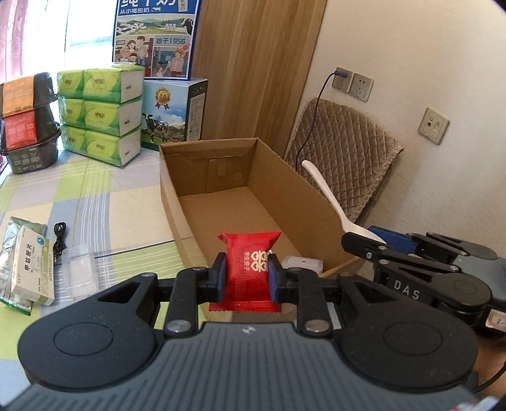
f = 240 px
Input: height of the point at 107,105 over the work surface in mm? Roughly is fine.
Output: It's 164 mm up.
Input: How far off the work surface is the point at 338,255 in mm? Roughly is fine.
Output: It's 81 mm up.
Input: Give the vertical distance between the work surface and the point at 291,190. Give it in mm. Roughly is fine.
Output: Its height is 97 mm.
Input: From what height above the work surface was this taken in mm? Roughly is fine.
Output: The camera is at 330 mm.
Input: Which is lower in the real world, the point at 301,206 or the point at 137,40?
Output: It's the point at 301,206.
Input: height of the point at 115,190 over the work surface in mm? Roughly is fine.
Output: It's 0 mm up.
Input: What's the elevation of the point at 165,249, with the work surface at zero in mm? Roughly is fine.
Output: It's 0 mm up.
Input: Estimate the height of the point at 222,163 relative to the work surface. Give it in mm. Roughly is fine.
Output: It's 80 mm up.
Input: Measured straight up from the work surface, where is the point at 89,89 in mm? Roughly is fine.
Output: Its height is 200 mm.
